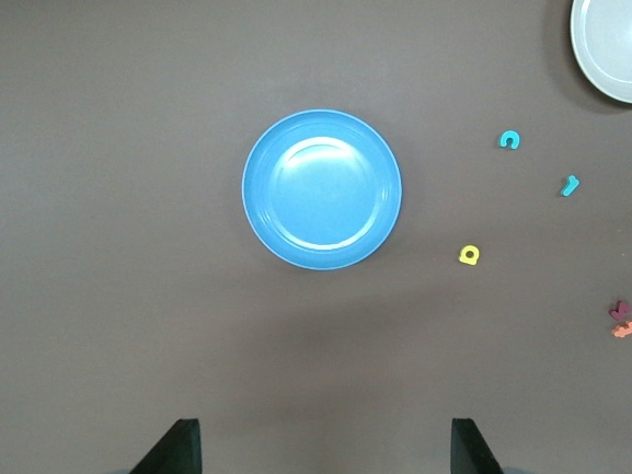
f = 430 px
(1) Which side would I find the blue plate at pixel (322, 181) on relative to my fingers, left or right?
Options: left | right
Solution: left
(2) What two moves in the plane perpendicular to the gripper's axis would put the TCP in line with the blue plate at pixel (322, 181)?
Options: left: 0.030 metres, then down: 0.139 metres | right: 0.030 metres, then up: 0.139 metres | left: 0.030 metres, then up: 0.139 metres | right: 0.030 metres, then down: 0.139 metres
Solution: left: 0.030 metres, then up: 0.139 metres
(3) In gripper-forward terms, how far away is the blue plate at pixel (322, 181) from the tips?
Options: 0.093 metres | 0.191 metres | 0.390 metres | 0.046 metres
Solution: 0.390 metres
